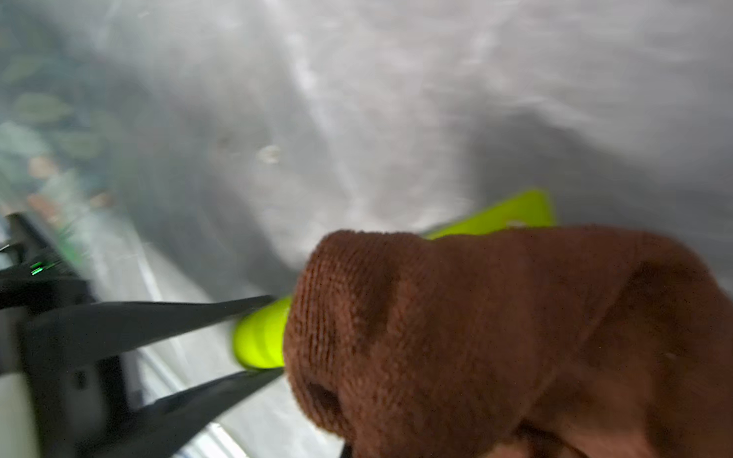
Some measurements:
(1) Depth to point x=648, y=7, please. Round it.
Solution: 9 centimeters
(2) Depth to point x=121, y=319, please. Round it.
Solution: 14 centimeters
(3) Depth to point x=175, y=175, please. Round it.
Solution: 22 centimeters
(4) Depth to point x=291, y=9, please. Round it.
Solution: 15 centimeters
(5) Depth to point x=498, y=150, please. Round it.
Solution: 12 centimeters
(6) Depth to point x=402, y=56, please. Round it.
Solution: 13 centimeters
